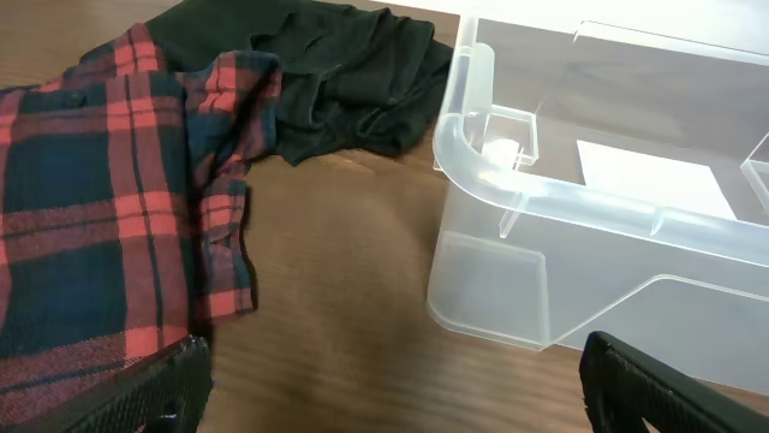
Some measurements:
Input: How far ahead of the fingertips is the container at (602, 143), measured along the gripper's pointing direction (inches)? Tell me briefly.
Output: The container at (602, 143): 11.3 inches.
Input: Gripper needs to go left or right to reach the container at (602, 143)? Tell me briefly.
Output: Right for the container at (602, 143).
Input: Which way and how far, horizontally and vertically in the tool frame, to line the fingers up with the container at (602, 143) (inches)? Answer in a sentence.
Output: Move the gripper 8.0 inches to the right and 1.0 inches down.
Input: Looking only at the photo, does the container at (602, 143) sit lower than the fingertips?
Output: No.
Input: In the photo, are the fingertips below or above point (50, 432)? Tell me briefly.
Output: In the photo, the fingertips are above point (50, 432).
